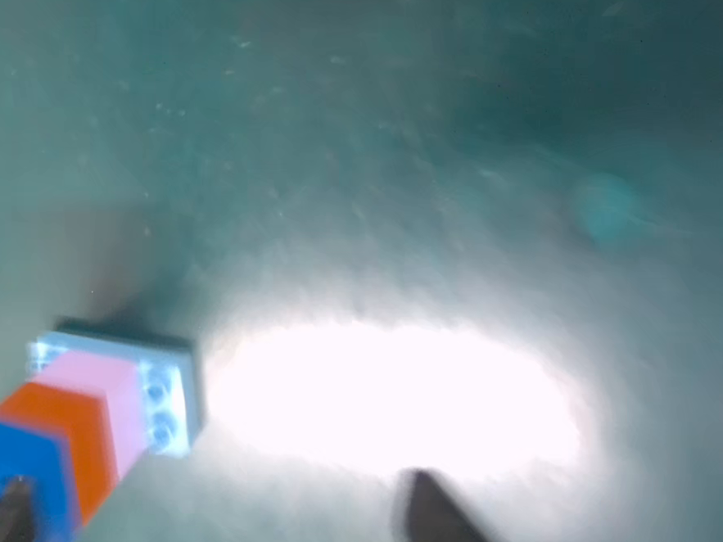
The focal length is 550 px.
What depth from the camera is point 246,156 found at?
16.8cm

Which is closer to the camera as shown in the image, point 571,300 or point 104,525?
point 571,300

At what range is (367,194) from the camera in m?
0.17

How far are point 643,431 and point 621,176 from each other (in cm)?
6.5

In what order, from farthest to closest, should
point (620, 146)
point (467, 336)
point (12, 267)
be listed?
point (12, 267)
point (467, 336)
point (620, 146)

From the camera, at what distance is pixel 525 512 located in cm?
19.3

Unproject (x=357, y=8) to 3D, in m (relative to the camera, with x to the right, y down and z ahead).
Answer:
(-0.001, -0.067, 0.149)

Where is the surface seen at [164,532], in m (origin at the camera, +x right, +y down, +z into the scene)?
(-0.082, 0.101, 0.228)

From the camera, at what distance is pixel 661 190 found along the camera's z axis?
0.16 metres

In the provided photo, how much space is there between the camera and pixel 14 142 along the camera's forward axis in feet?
0.59

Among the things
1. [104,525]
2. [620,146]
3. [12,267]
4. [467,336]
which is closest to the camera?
[620,146]

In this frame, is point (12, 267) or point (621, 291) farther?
point (12, 267)

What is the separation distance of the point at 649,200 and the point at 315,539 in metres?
0.15

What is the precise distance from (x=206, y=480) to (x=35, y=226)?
0.372ft

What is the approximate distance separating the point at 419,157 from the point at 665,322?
0.228ft

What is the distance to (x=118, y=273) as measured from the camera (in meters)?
0.19

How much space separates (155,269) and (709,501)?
166 millimetres

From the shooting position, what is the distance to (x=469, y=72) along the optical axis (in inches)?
5.98

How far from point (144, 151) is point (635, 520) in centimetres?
17.4

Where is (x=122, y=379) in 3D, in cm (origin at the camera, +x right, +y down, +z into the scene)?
(-8.1, 3.5, 17.9)

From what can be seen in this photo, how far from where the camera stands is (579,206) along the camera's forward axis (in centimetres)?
16.0

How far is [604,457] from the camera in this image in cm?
18.2
